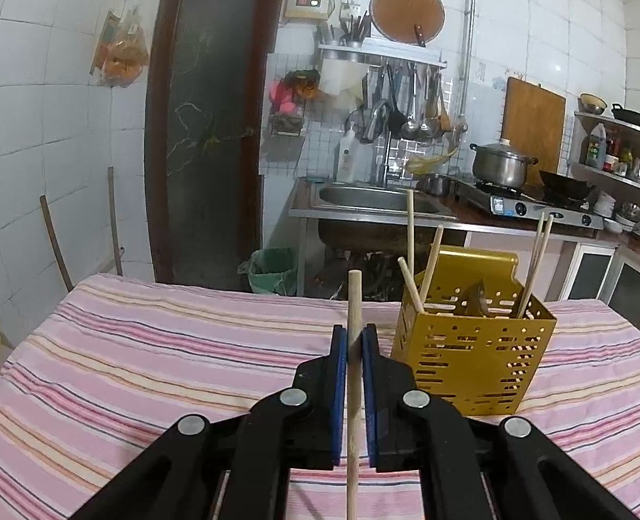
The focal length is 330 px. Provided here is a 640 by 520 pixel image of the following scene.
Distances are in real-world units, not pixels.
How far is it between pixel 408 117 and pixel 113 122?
1.499 meters

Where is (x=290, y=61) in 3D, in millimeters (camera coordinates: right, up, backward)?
(-156, 904, -1297)

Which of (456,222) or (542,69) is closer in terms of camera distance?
(456,222)

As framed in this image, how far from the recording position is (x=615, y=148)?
122.3 centimetres

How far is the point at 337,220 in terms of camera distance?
109.5 cm

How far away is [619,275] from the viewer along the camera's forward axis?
1.061m

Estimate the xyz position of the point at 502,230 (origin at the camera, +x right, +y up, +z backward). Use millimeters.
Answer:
(641, 105, -1024)

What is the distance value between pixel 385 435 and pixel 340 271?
4.734 ft

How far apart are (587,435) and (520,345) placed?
166mm

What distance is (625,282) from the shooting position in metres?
1.025

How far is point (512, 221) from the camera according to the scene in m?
1.098

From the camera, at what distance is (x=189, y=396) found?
0.304m

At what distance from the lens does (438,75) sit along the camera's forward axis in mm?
1279

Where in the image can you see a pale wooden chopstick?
[352, 415]

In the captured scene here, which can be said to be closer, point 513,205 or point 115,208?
point 513,205

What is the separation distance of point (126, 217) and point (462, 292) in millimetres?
1781

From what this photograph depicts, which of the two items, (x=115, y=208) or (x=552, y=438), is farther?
(x=115, y=208)

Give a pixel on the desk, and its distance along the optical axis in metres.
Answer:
(142,357), 0.343 metres

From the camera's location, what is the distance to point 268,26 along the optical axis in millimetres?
1229
